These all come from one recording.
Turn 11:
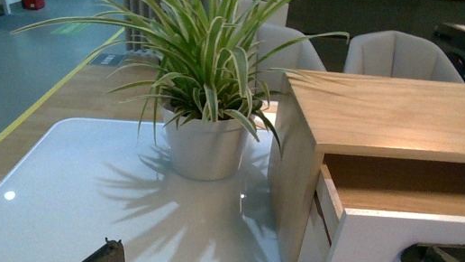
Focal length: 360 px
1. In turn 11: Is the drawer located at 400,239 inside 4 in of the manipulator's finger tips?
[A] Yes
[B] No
B
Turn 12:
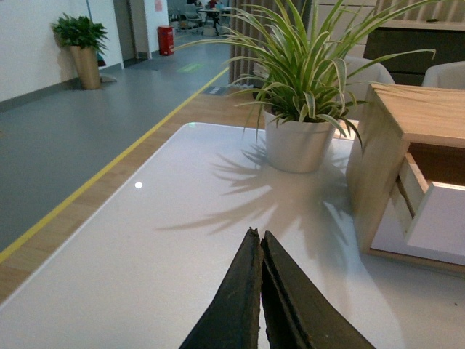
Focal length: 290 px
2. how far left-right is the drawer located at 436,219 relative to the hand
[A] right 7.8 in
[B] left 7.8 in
A
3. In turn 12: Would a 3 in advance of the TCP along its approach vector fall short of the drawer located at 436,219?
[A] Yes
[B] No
A
